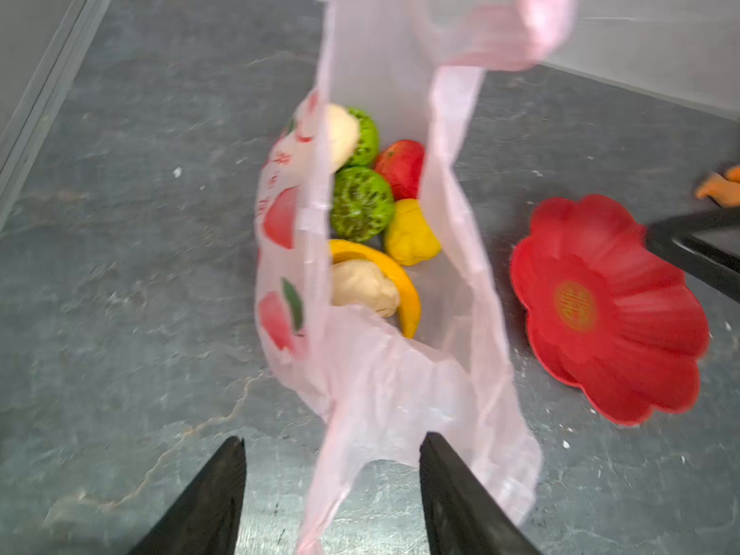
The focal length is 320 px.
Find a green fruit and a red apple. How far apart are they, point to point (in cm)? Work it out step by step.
Green fruit: at (364, 201), depth ≈ 34.3 cm
Red apple: at (399, 162), depth ≈ 36.3 cm
Difference across the image ≈ 6.2 cm
Depth difference = 36.3 - 34.3 = 2.0 cm
Total distance = √(difference across the image² + depth difference²) = √(6.2² + 2.0²) = 6.5 cm
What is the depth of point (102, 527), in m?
0.278
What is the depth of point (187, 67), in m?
0.424
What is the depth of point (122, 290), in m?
0.335
